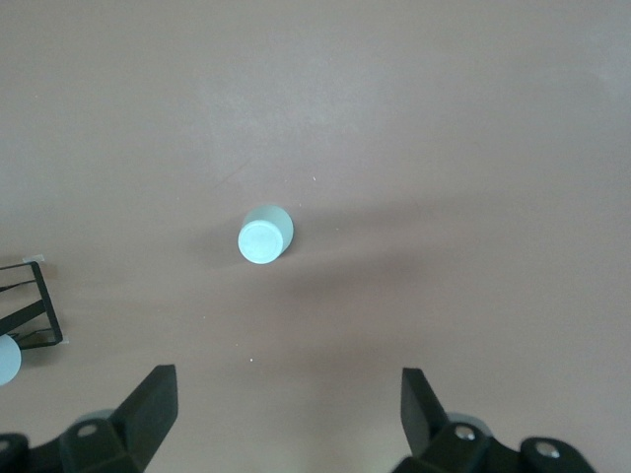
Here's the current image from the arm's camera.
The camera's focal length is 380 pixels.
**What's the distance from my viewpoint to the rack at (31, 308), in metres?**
Depth: 0.536 meters.

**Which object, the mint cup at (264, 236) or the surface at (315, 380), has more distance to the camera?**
Farther: the surface at (315, 380)

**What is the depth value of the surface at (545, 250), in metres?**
Somewhere near 0.568 meters.

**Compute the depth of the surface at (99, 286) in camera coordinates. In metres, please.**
0.572 meters.

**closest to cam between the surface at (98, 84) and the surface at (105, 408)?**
It looks like the surface at (98, 84) is nearer.

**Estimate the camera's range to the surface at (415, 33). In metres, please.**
Roughly 0.503 meters from the viewpoint.

